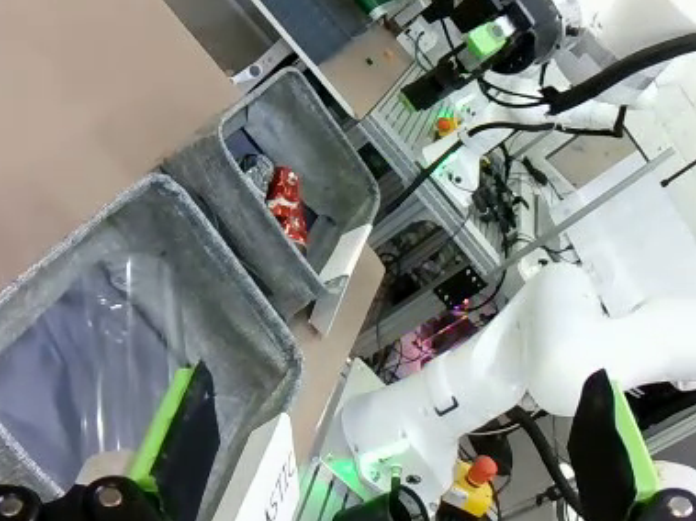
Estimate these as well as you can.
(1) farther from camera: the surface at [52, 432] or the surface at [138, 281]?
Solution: That's the surface at [138, 281].
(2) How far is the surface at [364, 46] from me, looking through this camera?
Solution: 2198 mm.
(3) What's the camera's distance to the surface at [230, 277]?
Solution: About 571 mm from the camera.
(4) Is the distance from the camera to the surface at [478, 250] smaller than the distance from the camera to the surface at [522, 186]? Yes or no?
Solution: yes
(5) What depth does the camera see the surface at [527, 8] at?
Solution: Estimated at 574 mm.
